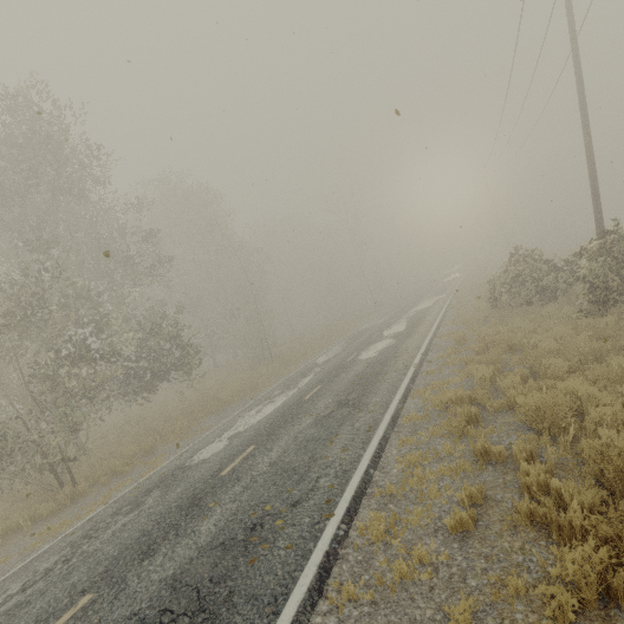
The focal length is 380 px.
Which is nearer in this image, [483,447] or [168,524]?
[483,447]

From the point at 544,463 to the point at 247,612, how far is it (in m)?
4.87

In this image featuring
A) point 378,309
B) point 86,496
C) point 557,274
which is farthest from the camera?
point 378,309

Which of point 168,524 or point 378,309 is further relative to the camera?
point 378,309

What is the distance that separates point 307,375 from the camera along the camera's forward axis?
18.2 m

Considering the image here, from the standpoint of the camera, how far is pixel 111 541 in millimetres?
7631

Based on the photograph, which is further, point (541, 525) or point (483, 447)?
point (483, 447)

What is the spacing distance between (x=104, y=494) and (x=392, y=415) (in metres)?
8.94

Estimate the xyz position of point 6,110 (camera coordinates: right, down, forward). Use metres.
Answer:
(-11.54, -7.59, 13.43)

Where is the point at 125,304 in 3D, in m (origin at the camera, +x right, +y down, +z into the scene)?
(-8.48, -0.35, 16.76)

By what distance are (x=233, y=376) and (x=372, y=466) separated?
1822 cm

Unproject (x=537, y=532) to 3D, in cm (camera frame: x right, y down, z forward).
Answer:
(277, 272, 493)

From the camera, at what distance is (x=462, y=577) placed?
4.61 m

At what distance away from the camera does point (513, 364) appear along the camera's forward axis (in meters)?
11.2

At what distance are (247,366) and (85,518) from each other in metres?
19.6

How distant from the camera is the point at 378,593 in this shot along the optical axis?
15.5 ft

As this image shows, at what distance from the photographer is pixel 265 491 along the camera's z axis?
304 inches

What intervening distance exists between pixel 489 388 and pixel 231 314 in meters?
26.1

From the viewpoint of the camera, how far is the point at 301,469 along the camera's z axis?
822 cm

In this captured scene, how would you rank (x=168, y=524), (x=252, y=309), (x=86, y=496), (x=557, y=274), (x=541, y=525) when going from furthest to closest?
(x=252, y=309) > (x=557, y=274) > (x=86, y=496) > (x=168, y=524) > (x=541, y=525)

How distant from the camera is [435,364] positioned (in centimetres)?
1377

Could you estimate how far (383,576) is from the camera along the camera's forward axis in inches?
196
